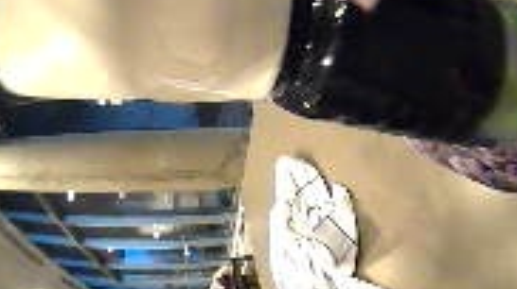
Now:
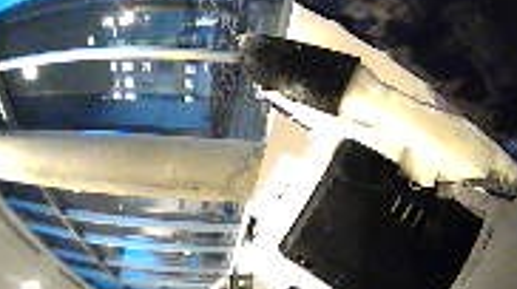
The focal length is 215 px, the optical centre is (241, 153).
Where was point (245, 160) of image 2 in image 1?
[236, 144]
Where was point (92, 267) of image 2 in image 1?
[94, 273]
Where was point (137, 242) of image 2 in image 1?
[137, 242]
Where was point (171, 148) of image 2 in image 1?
[162, 140]
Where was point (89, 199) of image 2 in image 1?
[86, 204]
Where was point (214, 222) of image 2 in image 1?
[211, 213]
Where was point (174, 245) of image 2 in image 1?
[174, 241]
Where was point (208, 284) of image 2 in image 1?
[211, 277]
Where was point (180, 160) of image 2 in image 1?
[172, 149]
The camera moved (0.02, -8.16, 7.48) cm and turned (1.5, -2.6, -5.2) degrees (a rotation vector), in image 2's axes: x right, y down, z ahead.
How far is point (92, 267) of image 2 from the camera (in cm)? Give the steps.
Same point in image 1: (94, 273)
Lens distortion: too large to triangulate
Depth: about 442.3 cm
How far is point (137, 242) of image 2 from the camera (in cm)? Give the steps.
Same point in image 1: (137, 242)
Lens distortion: too large to triangulate
Depth: about 389.2 cm
